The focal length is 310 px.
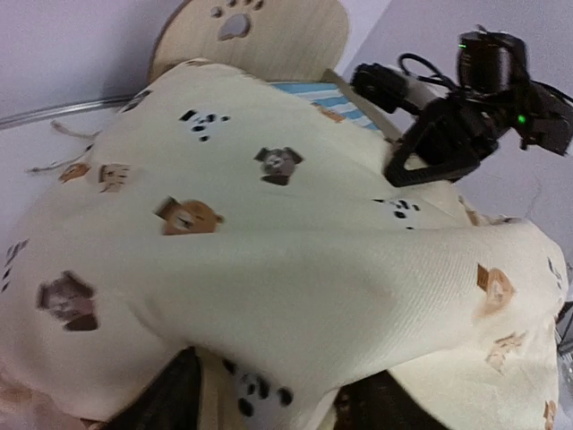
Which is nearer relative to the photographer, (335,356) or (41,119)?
(335,356)

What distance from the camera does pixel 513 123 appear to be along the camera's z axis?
0.803ft

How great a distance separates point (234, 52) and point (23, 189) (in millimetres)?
326

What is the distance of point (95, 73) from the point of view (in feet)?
1.304

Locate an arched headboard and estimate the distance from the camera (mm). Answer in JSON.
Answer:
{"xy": [260, 31], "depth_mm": 373}

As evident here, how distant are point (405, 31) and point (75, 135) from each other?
80.8 centimetres

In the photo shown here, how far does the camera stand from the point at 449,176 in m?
0.212

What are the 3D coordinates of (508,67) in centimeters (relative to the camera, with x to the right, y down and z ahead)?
(22.2, -13.7, 21.3)

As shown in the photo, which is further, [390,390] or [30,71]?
[30,71]

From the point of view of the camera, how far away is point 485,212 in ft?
2.198

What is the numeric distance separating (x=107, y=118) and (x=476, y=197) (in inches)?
32.78

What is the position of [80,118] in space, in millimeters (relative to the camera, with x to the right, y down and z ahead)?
(-301, -139, 383)

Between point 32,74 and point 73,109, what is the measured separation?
3.65 inches

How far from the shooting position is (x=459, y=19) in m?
0.573

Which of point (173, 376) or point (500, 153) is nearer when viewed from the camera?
point (173, 376)

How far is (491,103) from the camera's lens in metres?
0.245

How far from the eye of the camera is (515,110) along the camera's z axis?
23.8 cm

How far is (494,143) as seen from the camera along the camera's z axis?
0.207 metres
